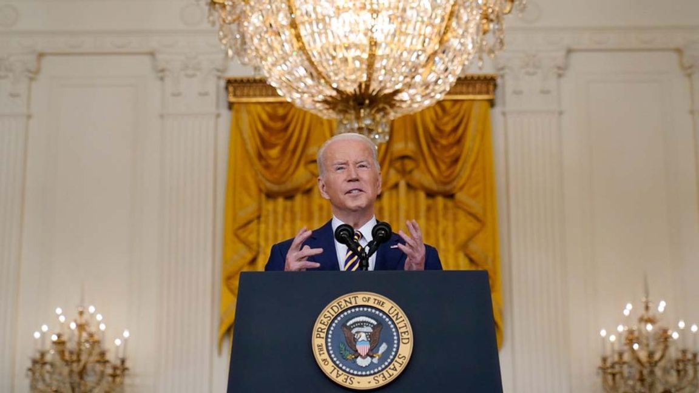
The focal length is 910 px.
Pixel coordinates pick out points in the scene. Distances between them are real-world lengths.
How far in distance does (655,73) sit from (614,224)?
1511 millimetres

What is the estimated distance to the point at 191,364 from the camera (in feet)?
26.2

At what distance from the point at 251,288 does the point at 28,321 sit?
633cm

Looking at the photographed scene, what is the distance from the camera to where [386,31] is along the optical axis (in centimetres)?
523

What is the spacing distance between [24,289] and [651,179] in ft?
19.1

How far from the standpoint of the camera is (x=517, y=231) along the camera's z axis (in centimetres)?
819

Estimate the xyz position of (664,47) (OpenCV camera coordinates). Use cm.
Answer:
(295, -140, 855)

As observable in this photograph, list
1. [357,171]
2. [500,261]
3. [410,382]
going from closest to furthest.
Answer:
[410,382] < [357,171] < [500,261]

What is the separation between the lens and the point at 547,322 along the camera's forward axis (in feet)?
26.2

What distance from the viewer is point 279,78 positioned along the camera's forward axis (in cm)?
559

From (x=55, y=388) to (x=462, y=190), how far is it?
394cm

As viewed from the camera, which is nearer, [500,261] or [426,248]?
[426,248]

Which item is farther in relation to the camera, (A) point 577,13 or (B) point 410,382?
(A) point 577,13

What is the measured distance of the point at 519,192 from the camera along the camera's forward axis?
827cm

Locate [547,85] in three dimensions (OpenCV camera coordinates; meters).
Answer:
(1.83, -1.03, 8.43)

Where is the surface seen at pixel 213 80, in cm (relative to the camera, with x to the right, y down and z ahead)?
(-126, -108, 848)

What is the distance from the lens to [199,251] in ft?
26.9

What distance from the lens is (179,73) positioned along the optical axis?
8516mm

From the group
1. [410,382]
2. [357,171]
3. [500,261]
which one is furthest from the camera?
[500,261]

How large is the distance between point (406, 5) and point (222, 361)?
4058mm

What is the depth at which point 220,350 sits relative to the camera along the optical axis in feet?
26.3

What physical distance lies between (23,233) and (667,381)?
5.91 m

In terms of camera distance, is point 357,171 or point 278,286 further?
point 357,171
